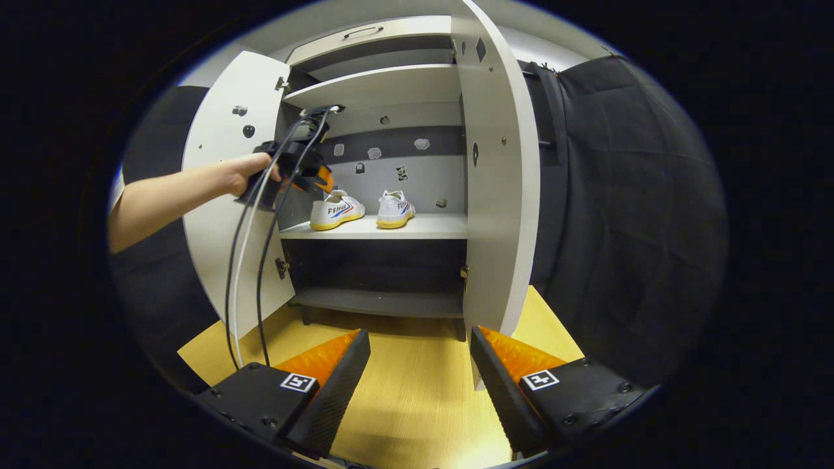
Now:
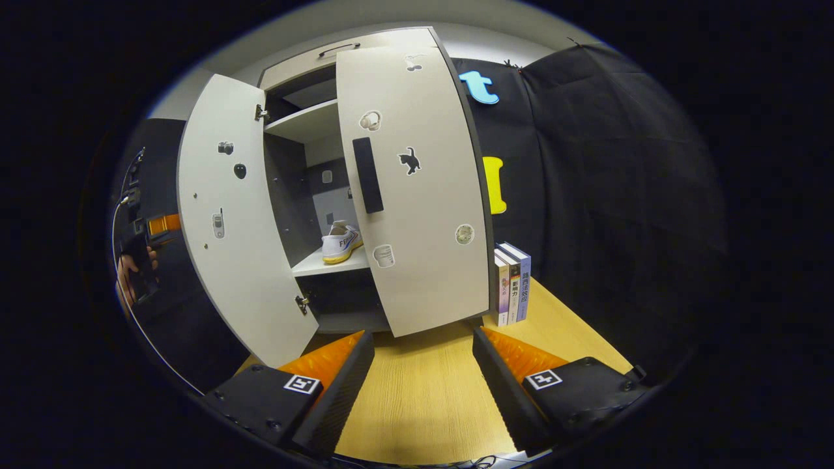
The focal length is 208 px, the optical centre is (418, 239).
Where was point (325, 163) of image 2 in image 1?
[339, 137]
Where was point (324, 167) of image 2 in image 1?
[337, 141]
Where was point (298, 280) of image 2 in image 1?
[283, 242]
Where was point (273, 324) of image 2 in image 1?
[244, 280]
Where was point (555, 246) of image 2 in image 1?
[567, 259]
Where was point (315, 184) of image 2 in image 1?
[326, 156]
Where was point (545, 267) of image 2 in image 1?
[552, 281]
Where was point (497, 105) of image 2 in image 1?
hidden
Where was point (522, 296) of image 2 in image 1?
hidden
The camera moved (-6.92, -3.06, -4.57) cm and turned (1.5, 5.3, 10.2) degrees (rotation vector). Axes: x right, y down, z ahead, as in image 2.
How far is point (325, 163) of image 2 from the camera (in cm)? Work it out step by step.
Same point in image 1: (339, 137)
Lens distortion: too large to triangulate
Estimated depth ≈ 64.0 cm
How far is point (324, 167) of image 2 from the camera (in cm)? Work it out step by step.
Same point in image 1: (337, 141)
Lens distortion: too large to triangulate
Estimated depth ≈ 64.4 cm
